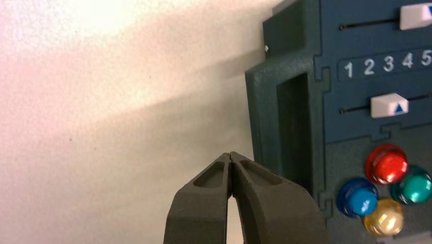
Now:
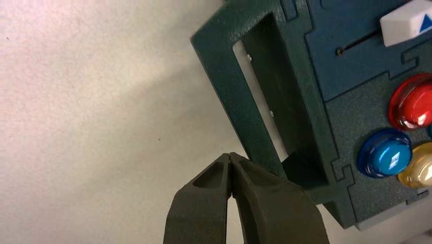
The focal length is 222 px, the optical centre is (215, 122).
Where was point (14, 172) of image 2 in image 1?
[111, 178]
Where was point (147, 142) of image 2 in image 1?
hidden
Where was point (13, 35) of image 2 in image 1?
[156, 74]
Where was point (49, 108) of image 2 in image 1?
[159, 131]
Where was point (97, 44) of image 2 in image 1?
[211, 91]
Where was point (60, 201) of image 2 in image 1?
[136, 210]
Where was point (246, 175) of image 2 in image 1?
on the gripper
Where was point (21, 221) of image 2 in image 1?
[98, 223]
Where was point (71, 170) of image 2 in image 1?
[155, 184]
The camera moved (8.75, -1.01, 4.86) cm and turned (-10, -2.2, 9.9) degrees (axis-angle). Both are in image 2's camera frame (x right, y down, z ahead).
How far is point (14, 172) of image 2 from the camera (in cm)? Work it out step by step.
Match in image 1: (111, 178)
Lens distortion: small
With the camera's turn undone = (111, 178) rotated by (10, 2.2, -9.9) degrees = (132, 153)
Disparity in x = 132 - 14 = 118 px
Pixels from centre = 132 - 215 = -83 px
Depth = (focal length * move right - pixels from centre * move ahead) / disparity = (222 * 8.75 - (-83) * 4.86) / 118 = (1942.5 - (-403.38)) / 118 = 2345.88 / 118 = 19.9 cm
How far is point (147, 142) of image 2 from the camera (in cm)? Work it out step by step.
Match in image 1: hidden, so can't triangulate
Estimated depth ~ 20.5 cm
